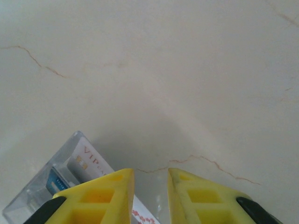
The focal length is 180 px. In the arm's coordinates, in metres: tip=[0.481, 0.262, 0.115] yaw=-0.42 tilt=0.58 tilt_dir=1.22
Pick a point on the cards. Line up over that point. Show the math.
Cards: at (88, 161)
Spot straight below the gripper: (155, 155)
Gap right in the image: about -0.048 m
Gap up in the image: about 0.003 m
Image right, in the arm's axes = (cos(yaw), sin(yaw)) = (cos(-0.42), sin(-0.42)) = (0.913, -0.408)
Image up, in the arm's axes = (-sin(yaw), cos(yaw)) = (0.408, 0.913)
Move = gap right * image right + gap up * image up = -0.048 * (0.913, -0.408) + 0.003 * (0.408, 0.913) = (-0.043, 0.022) m
Target = tip + move = (0.481, 0.262) + (-0.043, 0.022) = (0.438, 0.284) m
Distance to move = sqrt((-0.043)^2 + 0.022^2) = 0.048 m
Lined up to begin with (within 0.02 m)? 0.048 >= 0.02, so no
